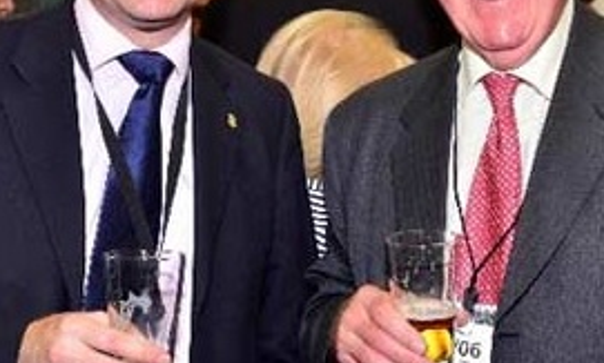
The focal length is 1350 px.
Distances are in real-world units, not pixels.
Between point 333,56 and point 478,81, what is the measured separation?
1.38 ft

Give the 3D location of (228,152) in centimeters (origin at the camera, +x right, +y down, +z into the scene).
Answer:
(-9, -4, 169)

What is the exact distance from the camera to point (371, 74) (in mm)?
2117

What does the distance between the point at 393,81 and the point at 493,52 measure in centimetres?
21

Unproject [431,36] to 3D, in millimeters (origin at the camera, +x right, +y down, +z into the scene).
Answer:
(300, -336, 3128)

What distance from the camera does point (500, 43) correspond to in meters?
1.67

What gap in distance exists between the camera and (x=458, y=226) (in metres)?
1.69

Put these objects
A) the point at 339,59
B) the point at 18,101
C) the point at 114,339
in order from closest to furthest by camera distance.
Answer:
1. the point at 114,339
2. the point at 18,101
3. the point at 339,59

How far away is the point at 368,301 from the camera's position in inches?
61.8

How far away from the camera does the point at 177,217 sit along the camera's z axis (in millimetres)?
1637

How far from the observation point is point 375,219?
175 centimetres

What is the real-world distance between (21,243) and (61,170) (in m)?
0.10

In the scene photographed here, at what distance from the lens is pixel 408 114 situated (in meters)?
1.79

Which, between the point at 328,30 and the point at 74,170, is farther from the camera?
the point at 328,30

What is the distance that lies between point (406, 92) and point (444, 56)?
0.08 meters

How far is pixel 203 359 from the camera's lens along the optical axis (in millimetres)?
1616

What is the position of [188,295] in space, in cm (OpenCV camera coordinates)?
(-14, 14, 162)

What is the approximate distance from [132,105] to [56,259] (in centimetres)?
22

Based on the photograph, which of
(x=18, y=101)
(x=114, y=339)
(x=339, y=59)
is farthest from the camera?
(x=339, y=59)

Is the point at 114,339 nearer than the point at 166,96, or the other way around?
the point at 114,339

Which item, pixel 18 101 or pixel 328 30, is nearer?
pixel 18 101

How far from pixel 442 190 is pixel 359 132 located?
180mm

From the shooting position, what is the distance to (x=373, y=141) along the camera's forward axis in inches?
70.7
